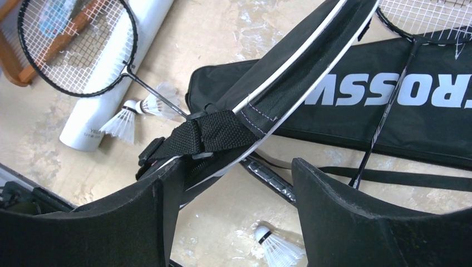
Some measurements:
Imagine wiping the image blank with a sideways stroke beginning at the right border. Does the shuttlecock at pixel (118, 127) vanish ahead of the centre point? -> No.
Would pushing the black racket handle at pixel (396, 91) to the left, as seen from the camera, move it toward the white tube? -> Yes.
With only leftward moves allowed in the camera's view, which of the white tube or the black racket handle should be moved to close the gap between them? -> The black racket handle.
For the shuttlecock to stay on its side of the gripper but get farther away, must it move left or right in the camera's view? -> Left.
